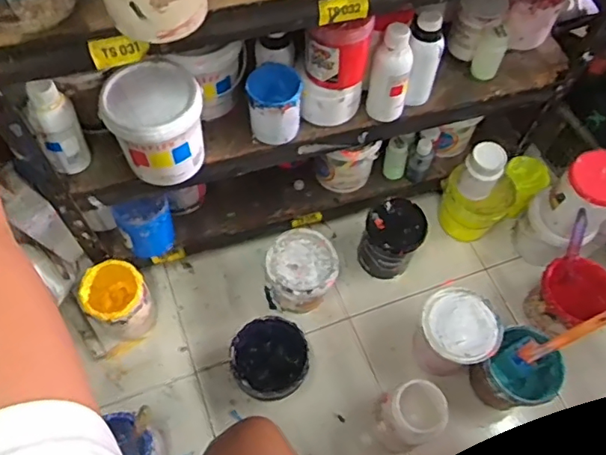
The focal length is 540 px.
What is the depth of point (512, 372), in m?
0.840
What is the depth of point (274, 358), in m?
0.854
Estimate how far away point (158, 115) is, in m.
0.683
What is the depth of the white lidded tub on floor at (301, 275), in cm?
100.4
